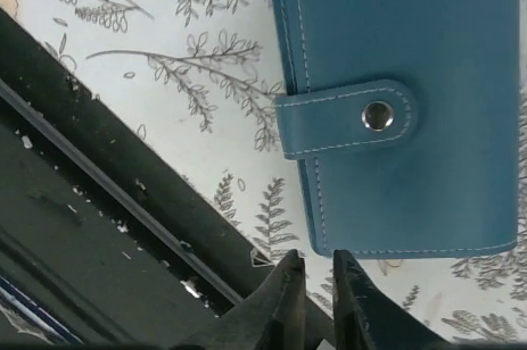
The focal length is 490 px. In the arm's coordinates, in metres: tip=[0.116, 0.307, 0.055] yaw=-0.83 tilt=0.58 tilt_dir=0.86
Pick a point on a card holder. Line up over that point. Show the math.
Card holder: pixel (398, 25)
Where the gripper would land: (325, 227)
Gap right in the image: about 0.023 m
Gap up in the image: about 0.068 m
Image right, in the arm's axes = (cos(yaw), sin(yaw)) = (cos(-0.83), sin(-0.83)) = (0.675, -0.738)
Image up, in the arm's axes = (-sin(yaw), cos(yaw)) = (0.738, 0.675)
Move = gap right * image right + gap up * image up = 0.023 * (0.675, -0.738) + 0.068 * (0.738, 0.675) = (0.066, 0.029) m
New position = tip + move = (0.116, 0.307) + (0.066, 0.029) = (0.182, 0.336) m
Distance to move = sqrt(0.066^2 + 0.029^2) = 0.072 m
Already lined up (within 0.02 m)? 0.072 >= 0.02, so no
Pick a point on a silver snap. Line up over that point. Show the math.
Silver snap: pixel (378, 113)
Where the gripper would land: (325, 227)
Gap right in the image: about 0.018 m
Gap up in the image: about 0.042 m
Image right, in the arm's axes = (cos(yaw), sin(yaw)) = (cos(-0.83), sin(-0.83)) = (0.675, -0.738)
Image up, in the arm's axes = (-sin(yaw), cos(yaw)) = (0.738, 0.675)
Move = gap right * image right + gap up * image up = 0.018 * (0.675, -0.738) + 0.042 * (0.738, 0.675) = (0.043, 0.015) m
New position = tip + move = (0.116, 0.307) + (0.043, 0.015) = (0.159, 0.322) m
Distance to move = sqrt(0.043^2 + 0.015^2) = 0.046 m
Already lined up (within 0.02 m)? 0.046 >= 0.02, so no
